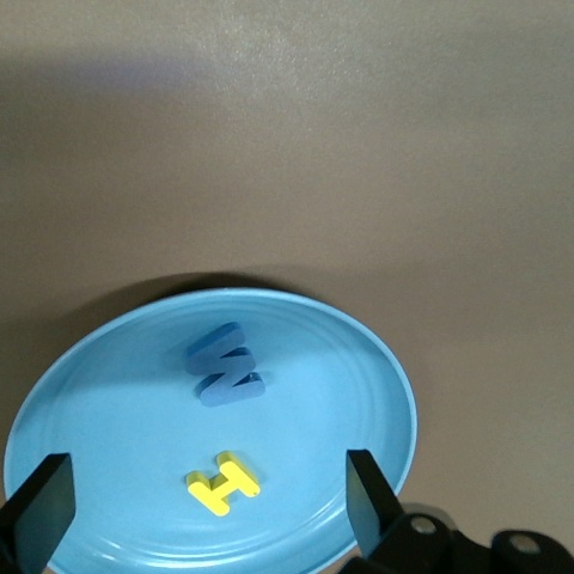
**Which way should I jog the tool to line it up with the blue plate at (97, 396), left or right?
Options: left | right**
left

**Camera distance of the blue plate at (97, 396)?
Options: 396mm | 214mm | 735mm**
214mm

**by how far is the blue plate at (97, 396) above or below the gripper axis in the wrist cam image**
Up: 4mm.

